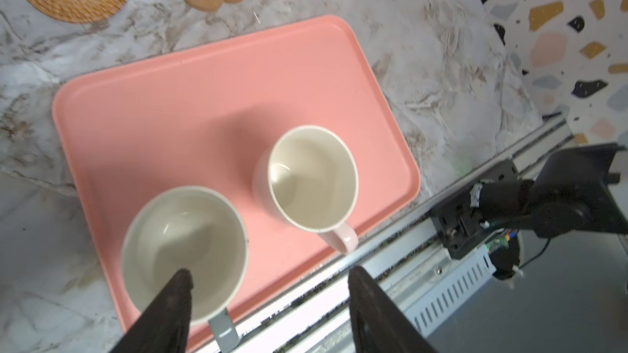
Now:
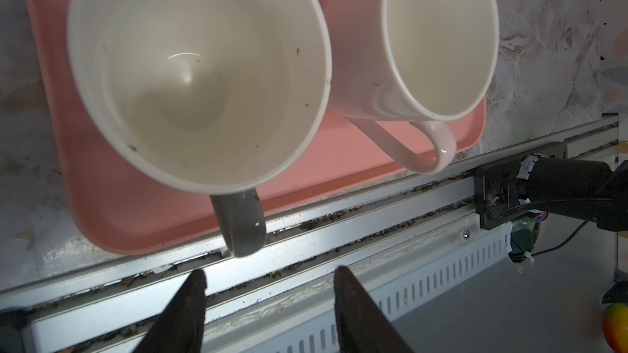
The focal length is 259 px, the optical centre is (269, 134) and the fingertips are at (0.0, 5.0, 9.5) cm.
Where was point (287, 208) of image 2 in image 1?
[275, 295]
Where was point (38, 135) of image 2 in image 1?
[101, 296]
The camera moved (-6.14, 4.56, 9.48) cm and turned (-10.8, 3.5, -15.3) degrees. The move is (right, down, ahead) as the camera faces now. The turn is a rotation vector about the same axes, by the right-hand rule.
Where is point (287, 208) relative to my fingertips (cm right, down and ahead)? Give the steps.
In image 1: (275, 295)
Lens distortion: small
Corrected for the turn = (275, 295) rotated by (10.8, -3.5, 15.3) degrees = (227, 229)
Parallax in x = 227 − 287 = -60 px
Pixels from centre = 227 − 269 = -42 px
Depth = (focal length × move right − pixels from centre × move ahead) ÷ parallax = (259 × (-6.14) − (-42) × 9.48) ÷ (-60) = (-1590.26 − (-398.16)) ÷ (-60) = -1192.1 ÷ (-60) = 19.9 cm
Right of the camera ≈ 1.4 cm
Down from the camera ≈ 5.3 cm
From the fingertips = (right, down, depth) − fingertips = (1.4, 5.3, 19.9) − (0.0, 5.0, 9.5) = (1.4, 0.3, 10.4) cm
Between the fingers? no
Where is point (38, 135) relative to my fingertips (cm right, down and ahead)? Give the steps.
In image 1: (101, 296)
Lens distortion: small, but non-square pixels can throw off triangulation
Estimated depth ≈ 14.5 cm
Right of the camera = (x − centre x) × depth ÷ focal length = (38 − 269) × 14.5 ÷ 259 = -12.9 cm
Down from the camera = (y − centre y) × depth ÷ focal length = (135 − 134) × 14.5 ÷ 259 = 0.1 cm
From the fingertips = (right, down, depth) − fingertips = (-12.9, 0.1, 14.5) − (0.0, 5.0, 9.5) = (-12.9, -4.9, 5.0) cm
Between the fingers? no
